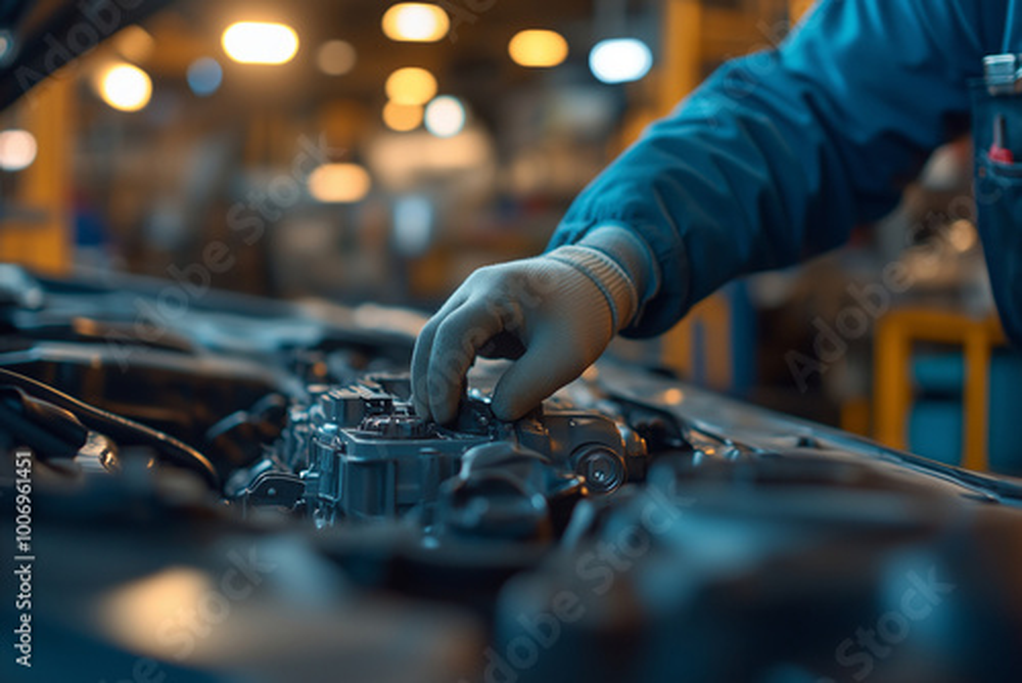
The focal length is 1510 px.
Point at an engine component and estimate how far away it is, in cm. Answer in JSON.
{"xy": [424, 454], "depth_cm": 104.2}
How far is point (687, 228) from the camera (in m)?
1.315
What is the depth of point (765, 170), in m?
1.387
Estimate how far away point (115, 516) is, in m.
0.832
